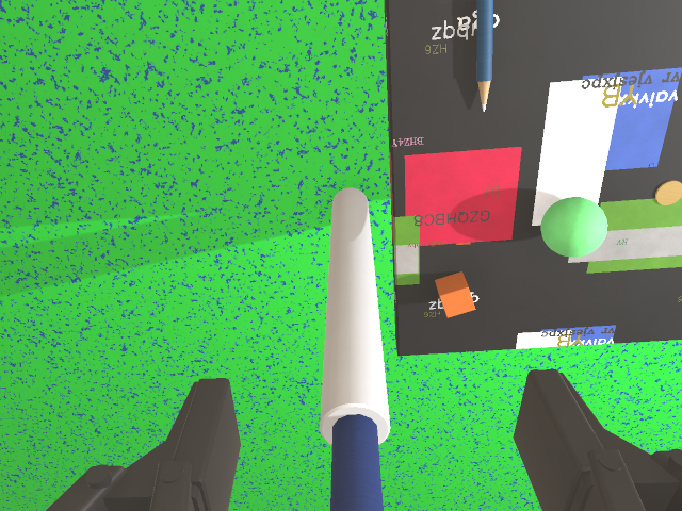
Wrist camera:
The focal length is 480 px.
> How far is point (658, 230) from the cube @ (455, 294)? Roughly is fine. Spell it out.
Twenty-one centimetres.
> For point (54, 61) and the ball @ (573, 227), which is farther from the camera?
Point (54, 61).
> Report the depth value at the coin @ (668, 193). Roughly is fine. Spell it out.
Forty-six centimetres.
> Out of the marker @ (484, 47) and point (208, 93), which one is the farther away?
Point (208, 93).
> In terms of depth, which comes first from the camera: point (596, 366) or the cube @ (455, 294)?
The cube @ (455, 294).
